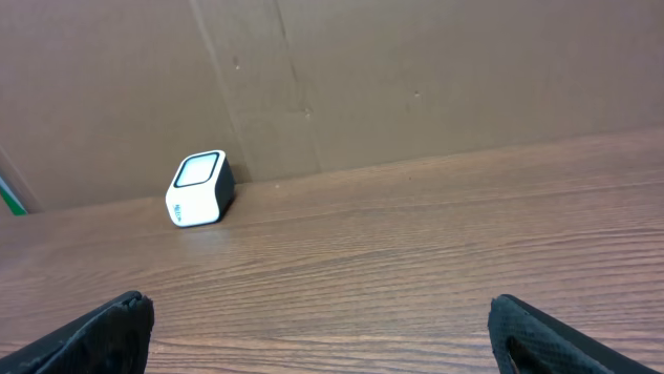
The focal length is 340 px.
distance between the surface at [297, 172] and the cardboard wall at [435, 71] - 30.8 cm
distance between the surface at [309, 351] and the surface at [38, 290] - 46.2 cm
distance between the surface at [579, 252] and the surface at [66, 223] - 89.9 cm
